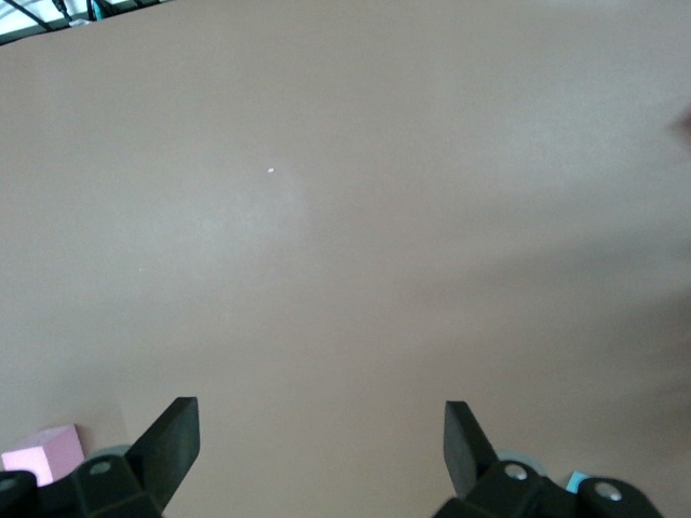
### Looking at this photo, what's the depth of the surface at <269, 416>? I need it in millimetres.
about 607 mm

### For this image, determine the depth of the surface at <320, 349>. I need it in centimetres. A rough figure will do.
about 59 cm

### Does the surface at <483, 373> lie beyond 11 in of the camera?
yes

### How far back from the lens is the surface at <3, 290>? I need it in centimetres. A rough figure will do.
about 61 cm

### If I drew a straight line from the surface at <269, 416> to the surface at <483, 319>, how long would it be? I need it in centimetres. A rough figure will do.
about 33 cm

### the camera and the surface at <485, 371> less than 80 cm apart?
yes

